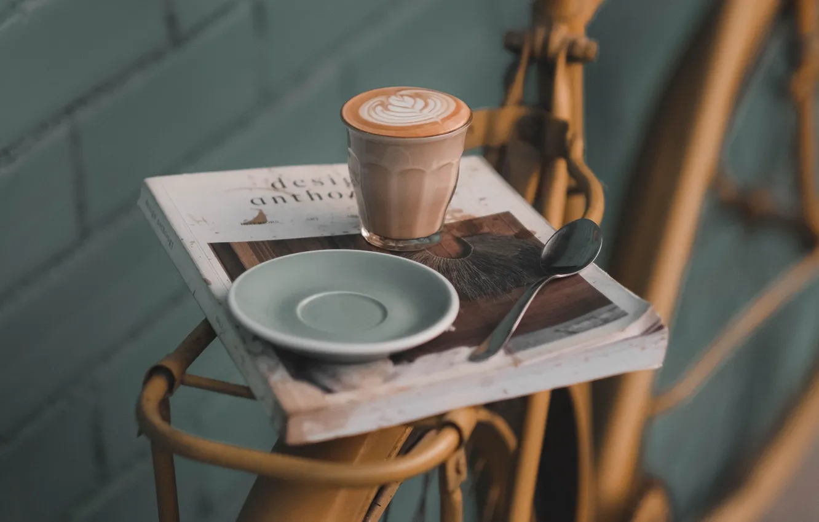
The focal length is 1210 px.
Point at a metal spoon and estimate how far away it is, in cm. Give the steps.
Location: (553, 265)
Endpoints: (474, 360), (594, 223)
Apparent span = sqrt((594 - 474)**2 + (360 - 223)**2) = 182 px
True span ~ 11.1 cm
Depth = focal length * true span / apparent span = 1210 * 11.1 / 182 = 73.8 cm
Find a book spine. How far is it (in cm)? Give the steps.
Location: (209, 302)
Endpoints: (142, 191), (283, 425)
Apparent span = sqrt((283 - 142)**2 + (425 - 191)**2) = 273 px
True span ~ 16.1 cm
Depth = focal length * true span / apparent span = 1210 * 16.1 / 273 = 71.4 cm
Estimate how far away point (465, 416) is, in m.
0.656
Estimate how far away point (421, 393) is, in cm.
63.8
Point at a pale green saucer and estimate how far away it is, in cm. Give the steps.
Location: (344, 303)
Endpoints: (227, 299), (457, 306)
Apparent span = sqrt((457 - 227)**2 + (306 - 299)**2) = 230 px
True span ~ 13.1 cm
Depth = focal length * true span / apparent span = 1210 * 13.1 / 230 = 68.9 cm
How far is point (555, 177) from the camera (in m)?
0.926
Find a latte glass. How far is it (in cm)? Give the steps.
Location: (404, 163)
Endpoints: (399, 250), (409, 88)
Apparent span = sqrt((409 - 399)**2 + (250 - 88)**2) = 162 px
True span ~ 10.2 cm
Depth = focal length * true span / apparent span = 1210 * 10.2 / 162 = 76.2 cm
